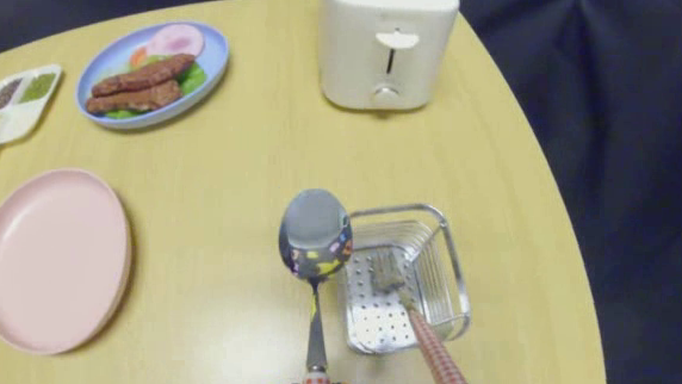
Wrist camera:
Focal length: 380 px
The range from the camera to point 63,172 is 34 cm.
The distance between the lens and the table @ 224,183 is 38 cm.
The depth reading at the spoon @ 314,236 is 17 cm.
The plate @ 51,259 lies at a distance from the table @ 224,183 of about 21 cm.
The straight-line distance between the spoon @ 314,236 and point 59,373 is 32 cm.
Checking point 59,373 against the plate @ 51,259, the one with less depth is point 59,373.
